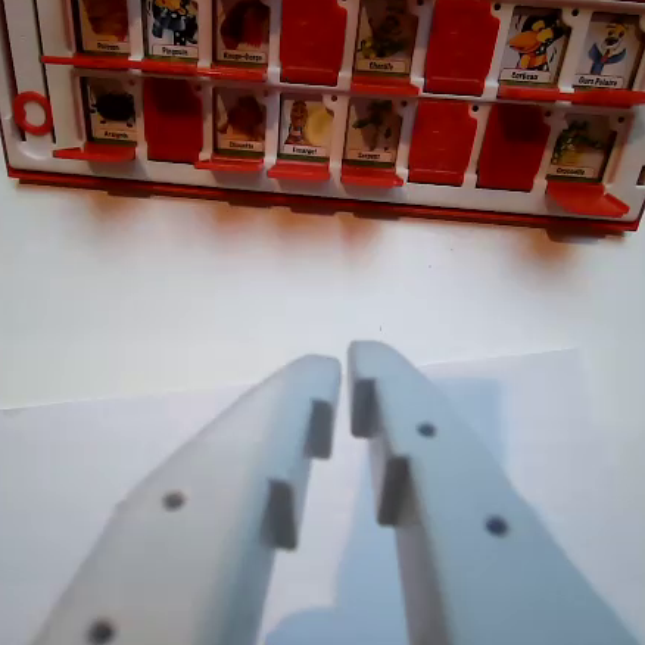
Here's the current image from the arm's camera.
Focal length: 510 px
1. Is the breadth of the plain red panel smaller than 70 mm? (yes/no)
yes
2. what is distance of the plain red panel to the camera
Answer in mm. No need to be exact. Digits only.
238
3. depth from camera for the picture card
Answer in mm. No need to be exact. Digits only.
240
